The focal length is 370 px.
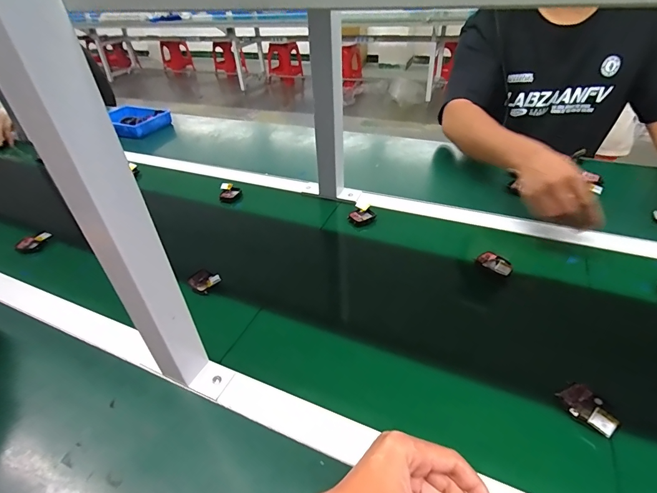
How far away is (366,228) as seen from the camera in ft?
2.187

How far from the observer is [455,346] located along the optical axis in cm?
94.0

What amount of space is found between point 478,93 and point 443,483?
781mm

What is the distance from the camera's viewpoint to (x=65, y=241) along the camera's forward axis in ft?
2.161

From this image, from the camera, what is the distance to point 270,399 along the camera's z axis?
0.406 meters

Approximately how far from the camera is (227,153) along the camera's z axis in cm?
96.3

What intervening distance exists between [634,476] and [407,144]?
2.441 feet

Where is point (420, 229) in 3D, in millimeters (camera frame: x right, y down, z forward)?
(164, -30, 676)

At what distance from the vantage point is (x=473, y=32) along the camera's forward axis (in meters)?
0.836

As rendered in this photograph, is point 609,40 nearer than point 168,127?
Yes

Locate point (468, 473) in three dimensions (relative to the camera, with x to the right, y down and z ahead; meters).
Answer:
(0.110, 0.180, 0.297)

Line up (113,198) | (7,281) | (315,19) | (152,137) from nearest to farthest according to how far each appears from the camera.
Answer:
(113,198), (315,19), (7,281), (152,137)

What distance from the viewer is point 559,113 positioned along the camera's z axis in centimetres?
83.7

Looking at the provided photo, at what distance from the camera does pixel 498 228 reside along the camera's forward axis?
64.5 cm

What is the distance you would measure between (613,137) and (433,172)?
734mm

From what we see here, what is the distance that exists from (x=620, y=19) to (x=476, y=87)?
0.273m

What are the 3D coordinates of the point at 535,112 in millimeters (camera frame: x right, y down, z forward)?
(461, -301, 844)

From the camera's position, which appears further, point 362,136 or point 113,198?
point 362,136

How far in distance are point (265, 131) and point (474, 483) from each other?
0.876 m

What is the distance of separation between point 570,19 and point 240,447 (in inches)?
37.94

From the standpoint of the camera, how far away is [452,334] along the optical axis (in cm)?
95.7

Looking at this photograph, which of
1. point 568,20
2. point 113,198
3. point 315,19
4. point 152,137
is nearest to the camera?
point 113,198

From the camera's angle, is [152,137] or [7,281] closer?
[7,281]
